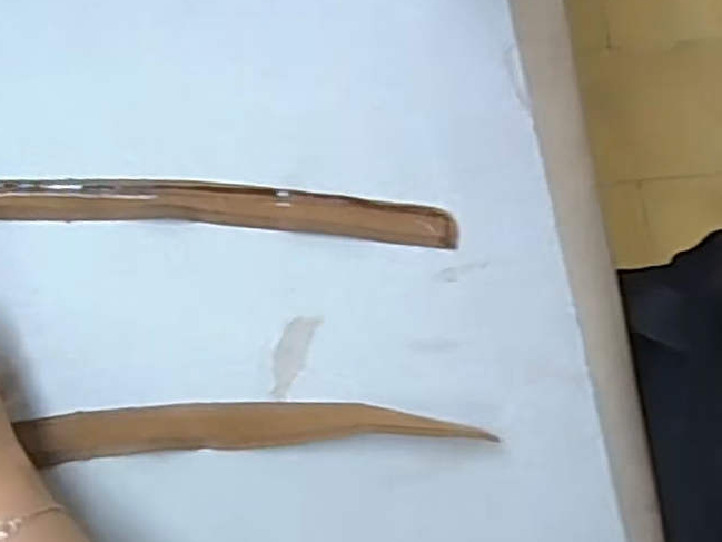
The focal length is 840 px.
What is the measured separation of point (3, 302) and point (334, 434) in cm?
14.6

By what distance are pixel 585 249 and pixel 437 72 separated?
0.099 meters

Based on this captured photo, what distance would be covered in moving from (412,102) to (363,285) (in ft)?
0.279

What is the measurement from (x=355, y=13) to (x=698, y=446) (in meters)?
0.237

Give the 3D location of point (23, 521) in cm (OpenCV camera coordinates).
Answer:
(-10.9, 8.1, 26.1)

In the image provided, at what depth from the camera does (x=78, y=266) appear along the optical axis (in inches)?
13.34

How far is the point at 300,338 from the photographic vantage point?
0.341 metres

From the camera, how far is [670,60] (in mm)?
1216

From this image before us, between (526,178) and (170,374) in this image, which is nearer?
(170,374)

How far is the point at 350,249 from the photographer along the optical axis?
35.3 cm

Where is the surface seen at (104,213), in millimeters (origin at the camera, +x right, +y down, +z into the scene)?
(-108, -24, 344)

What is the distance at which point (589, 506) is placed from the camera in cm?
33.8

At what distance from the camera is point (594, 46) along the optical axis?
1227 mm

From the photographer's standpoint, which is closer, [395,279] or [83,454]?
[83,454]

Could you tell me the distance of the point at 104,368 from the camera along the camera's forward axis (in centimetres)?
33.0

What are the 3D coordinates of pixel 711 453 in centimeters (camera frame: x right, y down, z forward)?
(14.2, 7.5, 35.8)

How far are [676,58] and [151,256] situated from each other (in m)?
1.054

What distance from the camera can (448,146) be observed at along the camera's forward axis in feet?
1.207

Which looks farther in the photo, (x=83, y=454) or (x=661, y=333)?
(x=661, y=333)

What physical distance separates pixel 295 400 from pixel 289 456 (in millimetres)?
23

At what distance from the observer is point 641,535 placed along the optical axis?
1.094ft
